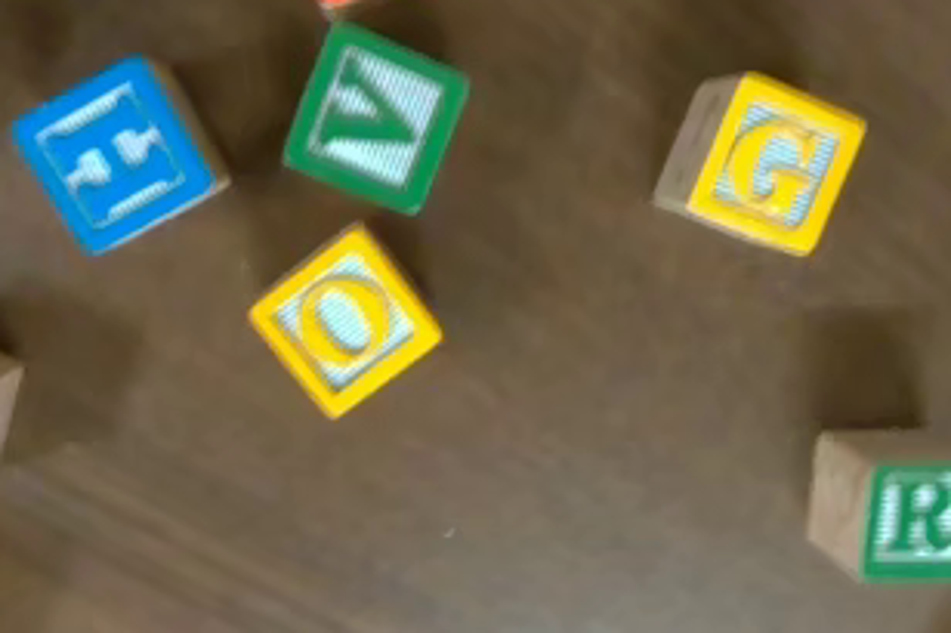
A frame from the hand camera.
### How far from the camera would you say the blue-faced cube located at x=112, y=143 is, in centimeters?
Somewhere near 20.0 cm.

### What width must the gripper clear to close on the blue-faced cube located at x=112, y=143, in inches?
Maybe 1.3 in.

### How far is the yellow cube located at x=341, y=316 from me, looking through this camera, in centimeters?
Close to 21.4 cm.

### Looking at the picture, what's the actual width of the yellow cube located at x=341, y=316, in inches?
1.2 in

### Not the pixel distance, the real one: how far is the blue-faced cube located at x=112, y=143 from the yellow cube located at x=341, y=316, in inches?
It comes to 2.2 in.

